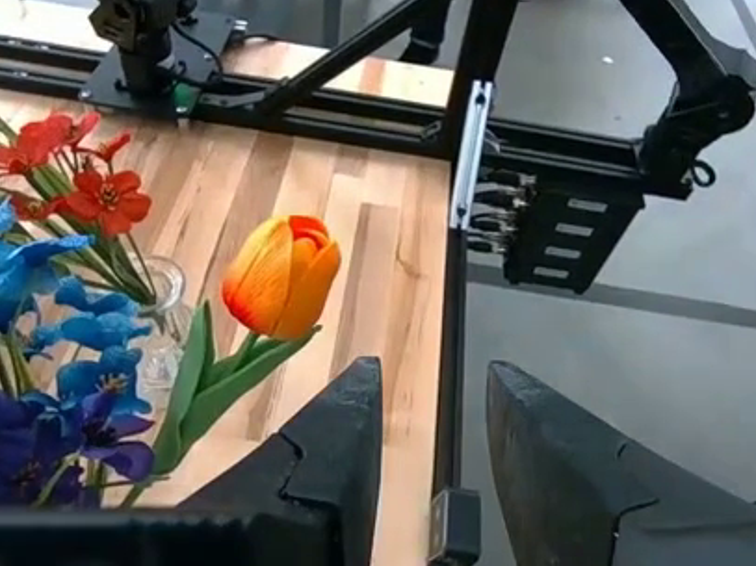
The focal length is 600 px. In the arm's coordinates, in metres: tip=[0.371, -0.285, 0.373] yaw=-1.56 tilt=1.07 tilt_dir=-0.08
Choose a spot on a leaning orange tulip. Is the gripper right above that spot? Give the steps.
Leaning orange tulip: pixel (283, 273)
Where the gripper would land: below the image
Error right in the image: about -0.035 m
Error up in the image: about 0.069 m
Image right, in the arm's axes = (cos(yaw), sin(yaw)) = (cos(-1.56), sin(-1.56)) = (0.011, -1.000)
Image up, in the arm's axes = (-sin(yaw), cos(yaw)) = (1.000, 0.011)
Move = error right * image right + error up * image up = -0.035 * (0.011, -1.000) + 0.069 * (1.000, 0.011) = (0.069, 0.036) m
Goal = tip + move = (0.371, -0.285) + (0.069, 0.036) = (0.440, -0.249) m
Length of the move = sqrt(0.069^2 + 0.036^2) = 0.078 m
Lined up (within 0.02 m)? 0.078 >= 0.02, so no
